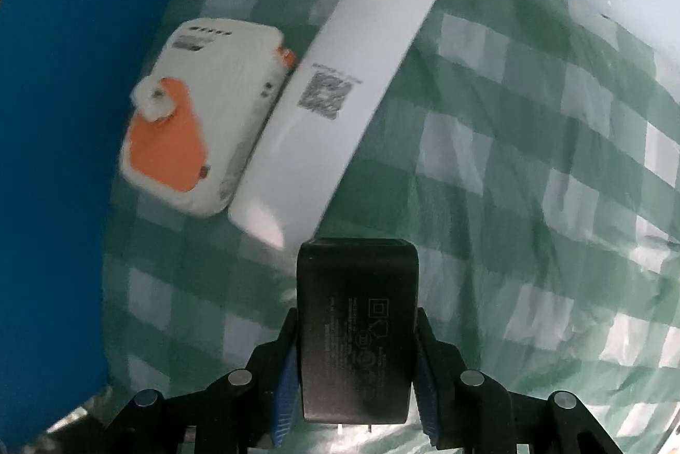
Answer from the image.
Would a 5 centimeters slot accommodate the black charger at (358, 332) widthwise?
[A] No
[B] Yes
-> [B] Yes
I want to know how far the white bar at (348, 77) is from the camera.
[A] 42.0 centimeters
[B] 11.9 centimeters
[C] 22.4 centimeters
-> [B] 11.9 centimeters
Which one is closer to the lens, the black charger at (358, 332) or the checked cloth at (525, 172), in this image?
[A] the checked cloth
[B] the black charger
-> [B] the black charger
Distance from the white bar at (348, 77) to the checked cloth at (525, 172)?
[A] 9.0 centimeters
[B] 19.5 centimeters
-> [A] 9.0 centimeters
